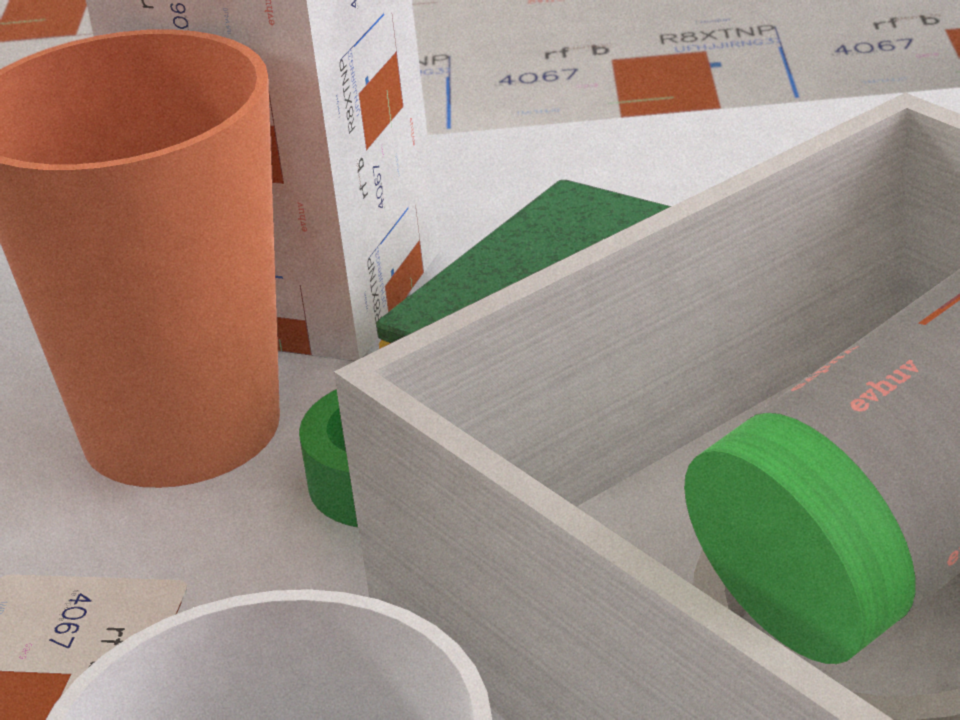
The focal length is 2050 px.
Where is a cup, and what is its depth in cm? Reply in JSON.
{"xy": [147, 246], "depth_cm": 53.4}
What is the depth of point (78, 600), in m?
0.546
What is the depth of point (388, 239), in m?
0.642
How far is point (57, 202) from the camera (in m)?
0.525
